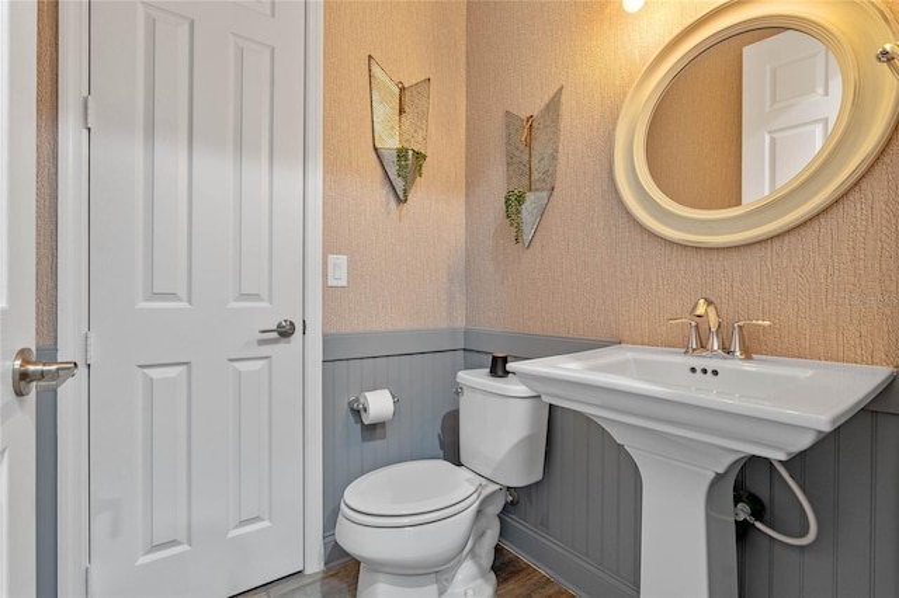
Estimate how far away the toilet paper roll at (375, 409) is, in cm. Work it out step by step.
Endpoints: (377, 389), (377, 424)
Actual size: about 13.0 cm
Size in the image = 424 - 389 = 35 px
Focal length: about 450 px
Distance = focal length * actual size / size in the image = 450 * 13.0 / 35 = 167.1 cm
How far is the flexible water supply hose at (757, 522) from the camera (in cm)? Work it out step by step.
Endpoints: (744, 491), (805, 546)
Actual size: about 18.5 cm
Size in the image = sqrt((805 - 744)^2 + (546 - 491)^2) = 82 px
Distance = focal length * actual size / size in the image = 450 * 18.5 / 82 = 101.5 cm
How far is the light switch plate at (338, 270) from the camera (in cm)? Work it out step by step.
Endpoints: (337, 254), (337, 287)
Actual size: about 12.4 cm
Size in the image = 287 - 254 = 33 px
Distance = focal length * actual size / size in the image = 450 * 12.4 / 33 = 169.1 cm
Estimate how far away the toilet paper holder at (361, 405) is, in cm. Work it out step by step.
Endpoints: (348, 403), (398, 397)
Actual size: about 19.6 cm
Size in the image = sqrt((398 - 348)^2 + (403 - 397)^2) = 50 px
Distance = focal length * actual size / size in the image = 450 * 19.6 / 50 = 176.4 cm
